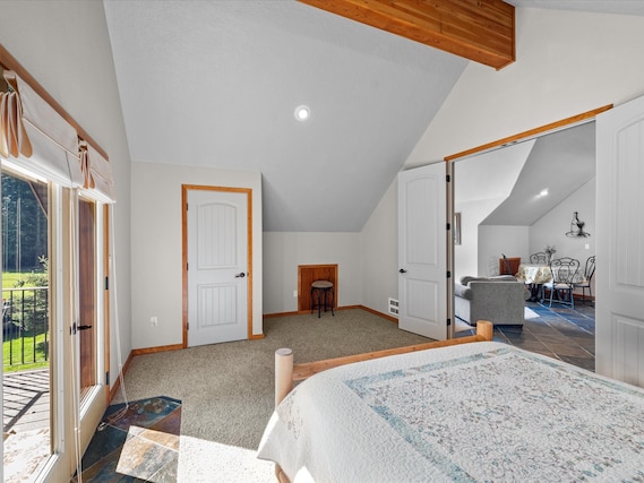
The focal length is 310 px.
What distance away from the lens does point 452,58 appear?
344cm

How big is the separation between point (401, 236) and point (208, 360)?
2.92m

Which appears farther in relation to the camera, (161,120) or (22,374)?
(161,120)

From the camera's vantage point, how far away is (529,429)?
3.71ft

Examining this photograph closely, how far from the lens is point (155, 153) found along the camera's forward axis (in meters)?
3.46

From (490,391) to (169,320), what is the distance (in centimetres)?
339

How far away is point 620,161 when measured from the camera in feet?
7.42

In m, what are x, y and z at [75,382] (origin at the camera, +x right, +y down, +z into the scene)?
(-1.42, 0.81, 1.70)

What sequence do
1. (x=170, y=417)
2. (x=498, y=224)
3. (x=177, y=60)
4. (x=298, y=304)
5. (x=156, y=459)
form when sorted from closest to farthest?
(x=156, y=459) → (x=170, y=417) → (x=177, y=60) → (x=298, y=304) → (x=498, y=224)

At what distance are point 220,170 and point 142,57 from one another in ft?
4.67

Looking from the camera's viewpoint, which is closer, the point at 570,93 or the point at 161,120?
the point at 570,93

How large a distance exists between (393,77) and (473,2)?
894mm

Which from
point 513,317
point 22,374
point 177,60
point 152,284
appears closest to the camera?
point 22,374

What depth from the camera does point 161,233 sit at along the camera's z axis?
11.7ft

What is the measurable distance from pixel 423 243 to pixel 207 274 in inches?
110

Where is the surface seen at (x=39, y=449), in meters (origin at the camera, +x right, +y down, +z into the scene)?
(-1.37, 1.00, 1.42)

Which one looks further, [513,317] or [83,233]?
[513,317]

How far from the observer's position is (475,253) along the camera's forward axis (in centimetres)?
719

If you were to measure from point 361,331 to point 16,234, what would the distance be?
3.85 meters

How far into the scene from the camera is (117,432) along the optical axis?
209 centimetres

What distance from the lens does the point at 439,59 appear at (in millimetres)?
3403

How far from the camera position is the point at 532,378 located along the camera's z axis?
153 centimetres

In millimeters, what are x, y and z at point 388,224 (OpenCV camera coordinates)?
(1055, -270, 5015)
